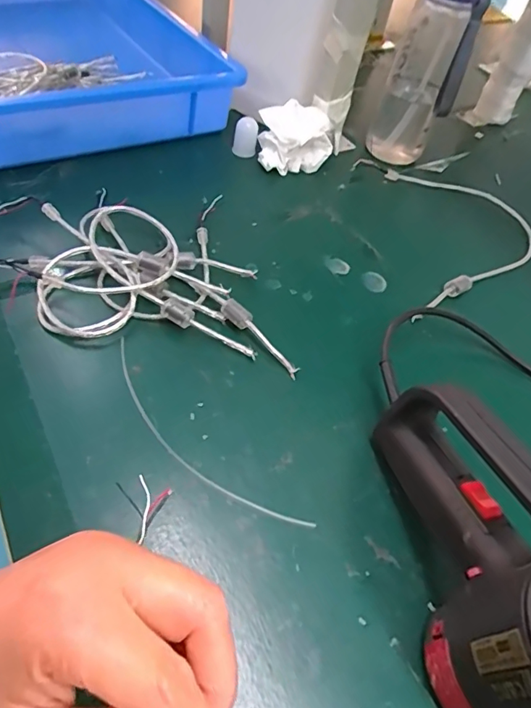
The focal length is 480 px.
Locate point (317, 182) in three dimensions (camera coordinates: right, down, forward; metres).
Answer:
(0.062, -0.208, 0.566)

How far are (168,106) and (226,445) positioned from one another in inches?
15.20

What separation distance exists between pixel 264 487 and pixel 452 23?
555 millimetres

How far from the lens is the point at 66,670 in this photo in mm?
138

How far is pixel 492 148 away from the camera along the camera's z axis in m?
0.674

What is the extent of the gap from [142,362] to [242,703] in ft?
0.726

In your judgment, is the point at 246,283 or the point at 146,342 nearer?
the point at 146,342

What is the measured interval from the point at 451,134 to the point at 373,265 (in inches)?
14.76

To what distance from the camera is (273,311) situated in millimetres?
423

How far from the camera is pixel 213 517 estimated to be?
1.042 ft

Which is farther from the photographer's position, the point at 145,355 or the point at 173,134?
the point at 173,134

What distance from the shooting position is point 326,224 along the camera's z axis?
50.9 cm

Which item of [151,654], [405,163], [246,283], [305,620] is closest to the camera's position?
[151,654]

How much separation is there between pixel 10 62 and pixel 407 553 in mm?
637

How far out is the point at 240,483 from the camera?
0.335m

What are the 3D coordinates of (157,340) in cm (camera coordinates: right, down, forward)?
(-8.9, -1.2, 38.8)

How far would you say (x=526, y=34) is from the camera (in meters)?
0.629

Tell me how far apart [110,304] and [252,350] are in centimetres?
12.5

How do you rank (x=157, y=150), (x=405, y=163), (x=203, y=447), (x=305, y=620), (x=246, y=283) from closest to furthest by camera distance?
(x=305, y=620) → (x=203, y=447) → (x=246, y=283) → (x=157, y=150) → (x=405, y=163)

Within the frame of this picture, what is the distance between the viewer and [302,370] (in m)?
0.395

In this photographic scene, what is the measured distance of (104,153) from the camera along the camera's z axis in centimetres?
50.7

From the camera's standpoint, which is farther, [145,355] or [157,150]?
[157,150]

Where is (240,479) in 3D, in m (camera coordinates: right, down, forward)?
(-0.018, 0.085, 0.337)
